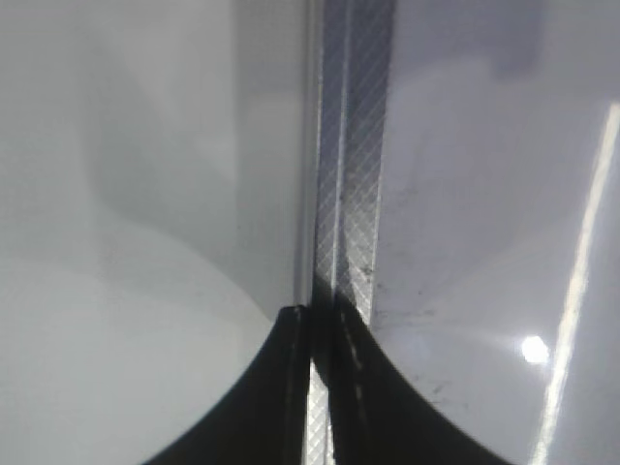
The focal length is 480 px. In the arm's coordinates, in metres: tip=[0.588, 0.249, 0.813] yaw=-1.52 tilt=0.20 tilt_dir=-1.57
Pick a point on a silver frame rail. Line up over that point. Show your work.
Silver frame rail: pixel (351, 154)
Spot straight below the gripper: (312, 332)
Error right in the image ≈ 0.008 m
Error up in the image ≈ 0.049 m
Image right, in the arm's axes = (cos(yaw), sin(yaw)) = (cos(-1.52), sin(-1.52)) = (0.051, -0.999)
Image up, in the arm's axes = (-sin(yaw), cos(yaw)) = (0.999, 0.051)
Move = error right · image right + error up · image up = 0.008 · (0.051, -0.999) + 0.049 · (0.999, 0.051) = (0.049, -0.005) m
Target = tip + move = (0.588, 0.249) + (0.049, -0.005) = (0.637, 0.244) m
Length of the move = √(0.049² + (-0.005)²) = 0.049 m
Lined up to begin with (within 0.02 m)? 0.049 ≥ 0.02, so no
